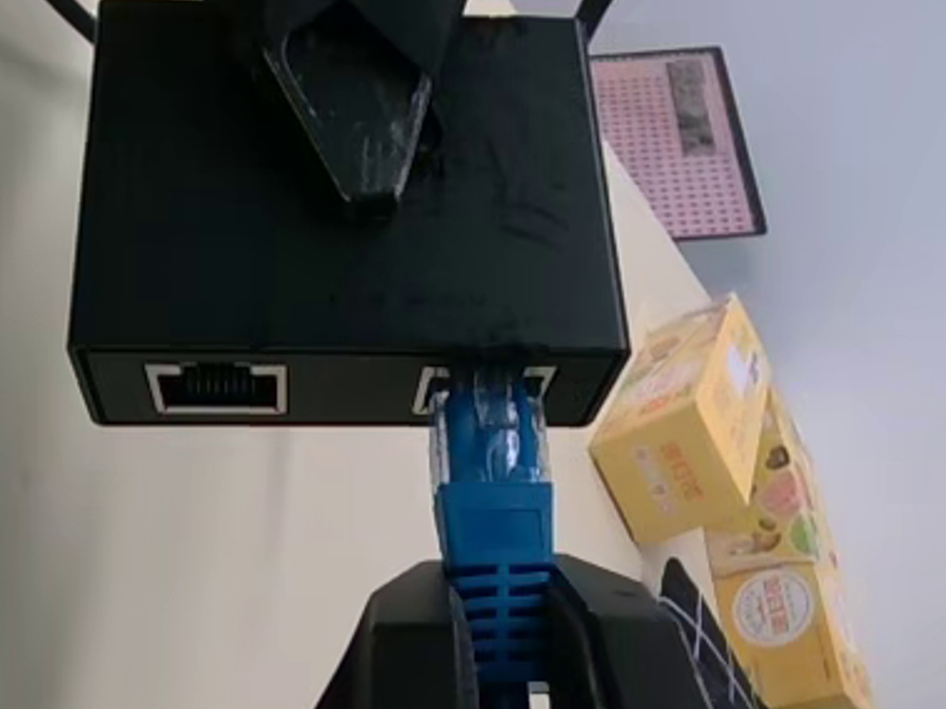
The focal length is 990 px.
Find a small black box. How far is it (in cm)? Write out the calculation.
Pixel: (235, 303)
Edge pixels: (84, 210), (608, 213)
Span in the image = sqrt((608 - 84)**2 + (213 - 210)**2) = 524 px
Real span ~ 5.7 cm
Depth = focal length * real span / span in the image = 990 * 5.7 / 524 = 10.8 cm
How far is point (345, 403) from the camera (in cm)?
11.2
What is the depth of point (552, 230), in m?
0.11
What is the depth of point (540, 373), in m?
0.11
